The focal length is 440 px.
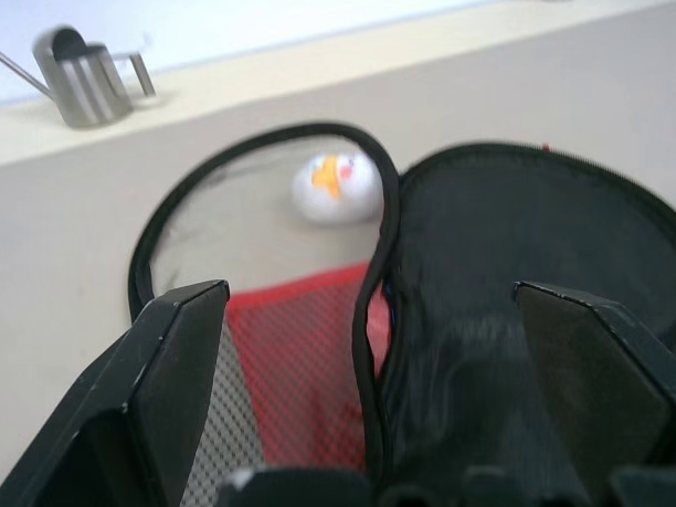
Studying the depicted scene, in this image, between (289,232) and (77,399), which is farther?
(289,232)

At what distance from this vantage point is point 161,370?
6.5 cm

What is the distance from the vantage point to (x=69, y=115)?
510mm

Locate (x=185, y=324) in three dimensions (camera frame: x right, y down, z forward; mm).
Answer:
(-26, 12, 73)

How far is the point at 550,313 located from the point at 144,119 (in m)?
0.519

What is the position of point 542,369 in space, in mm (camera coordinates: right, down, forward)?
(42, 24, 90)

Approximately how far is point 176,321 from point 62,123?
0.572 m

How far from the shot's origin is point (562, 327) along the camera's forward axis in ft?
0.273

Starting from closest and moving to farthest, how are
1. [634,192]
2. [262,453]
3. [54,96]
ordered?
[262,453] < [634,192] < [54,96]

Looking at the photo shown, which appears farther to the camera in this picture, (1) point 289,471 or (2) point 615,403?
(2) point 615,403

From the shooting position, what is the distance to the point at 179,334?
71 millimetres

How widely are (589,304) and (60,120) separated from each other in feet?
2.028

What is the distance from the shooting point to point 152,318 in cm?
7.2

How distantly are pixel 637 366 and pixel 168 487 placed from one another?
0.240 ft

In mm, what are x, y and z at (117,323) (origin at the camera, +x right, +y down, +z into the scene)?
(-129, 41, 254)

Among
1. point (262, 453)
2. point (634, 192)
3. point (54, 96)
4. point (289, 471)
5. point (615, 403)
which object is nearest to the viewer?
point (289, 471)

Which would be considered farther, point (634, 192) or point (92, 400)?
point (634, 192)

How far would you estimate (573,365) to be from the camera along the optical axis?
0.259ft

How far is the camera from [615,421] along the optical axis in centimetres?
6.8

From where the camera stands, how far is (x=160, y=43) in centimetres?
60.7

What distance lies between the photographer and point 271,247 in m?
0.284
